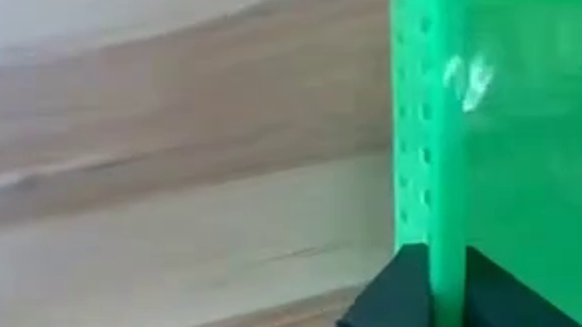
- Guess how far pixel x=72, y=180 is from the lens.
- Approximately 158 millimeters.
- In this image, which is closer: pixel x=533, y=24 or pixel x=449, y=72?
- Pixel x=449, y=72.
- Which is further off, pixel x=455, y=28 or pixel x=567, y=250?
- Pixel x=567, y=250.
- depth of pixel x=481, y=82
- Approximately 155 millimeters.
